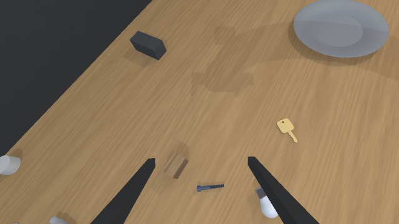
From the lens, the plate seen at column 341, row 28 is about 389 millimetres away.
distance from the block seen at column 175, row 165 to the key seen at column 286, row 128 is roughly 204 millimetres
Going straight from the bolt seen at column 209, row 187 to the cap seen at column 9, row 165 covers 395 millimetres.
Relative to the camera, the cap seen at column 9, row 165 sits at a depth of 349 millimetres.
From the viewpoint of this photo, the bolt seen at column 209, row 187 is 289 millimetres away.
